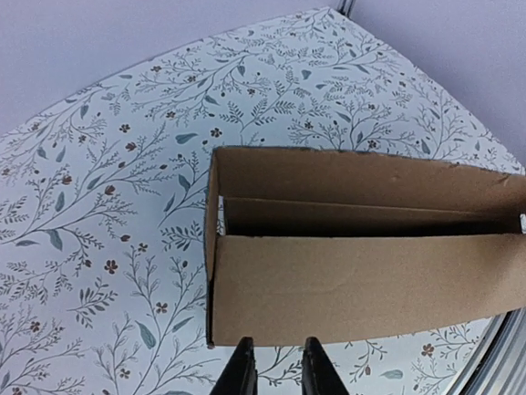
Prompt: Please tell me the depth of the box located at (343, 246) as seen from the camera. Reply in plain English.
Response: That's 17.4cm.

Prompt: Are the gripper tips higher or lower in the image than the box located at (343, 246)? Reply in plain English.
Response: In the image, the gripper tips appear lower than the box located at (343, 246).

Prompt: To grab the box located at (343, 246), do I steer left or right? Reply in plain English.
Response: The answer is right.

